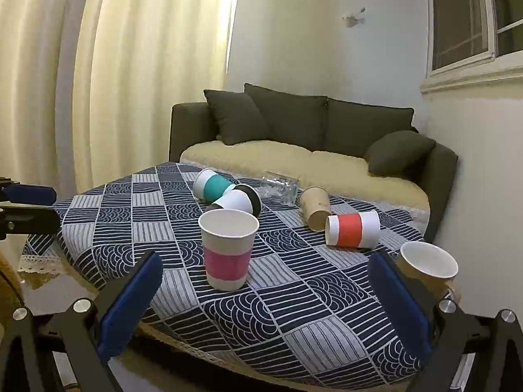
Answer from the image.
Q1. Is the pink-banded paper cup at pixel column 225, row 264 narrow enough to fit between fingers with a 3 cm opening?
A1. No.

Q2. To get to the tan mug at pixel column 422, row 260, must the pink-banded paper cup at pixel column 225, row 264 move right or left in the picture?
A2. Right.

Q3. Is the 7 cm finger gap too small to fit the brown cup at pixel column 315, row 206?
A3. No.

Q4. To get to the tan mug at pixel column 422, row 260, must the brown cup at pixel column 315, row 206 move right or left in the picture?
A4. Right.

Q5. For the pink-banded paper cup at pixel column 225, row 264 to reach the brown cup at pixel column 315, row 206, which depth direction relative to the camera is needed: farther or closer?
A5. Farther.

